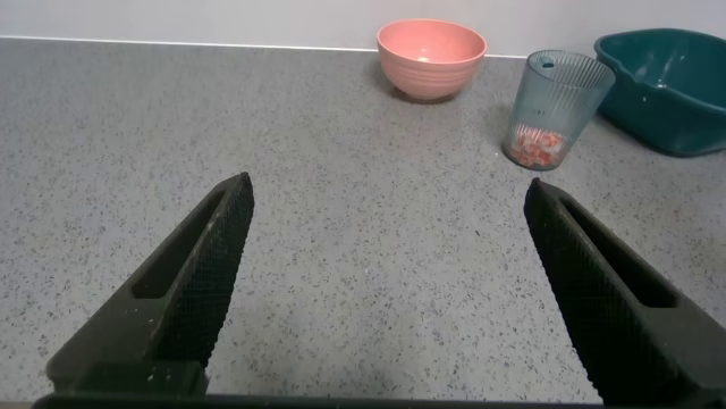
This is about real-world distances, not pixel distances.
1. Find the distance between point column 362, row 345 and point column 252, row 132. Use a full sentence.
The direct distance between point column 362, row 345 and point column 252, row 132 works out to 11.8 inches.
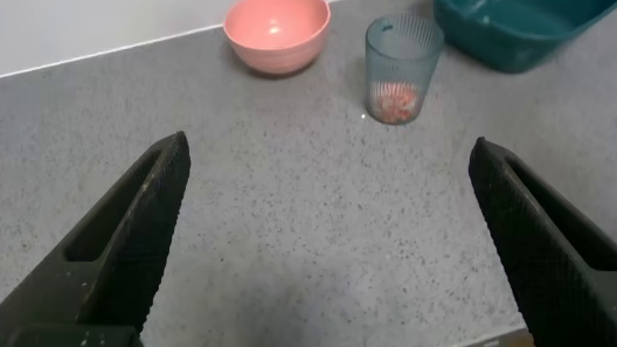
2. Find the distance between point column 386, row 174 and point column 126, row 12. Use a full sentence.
The direct distance between point column 386, row 174 and point column 126, row 12 works out to 18.7 inches.
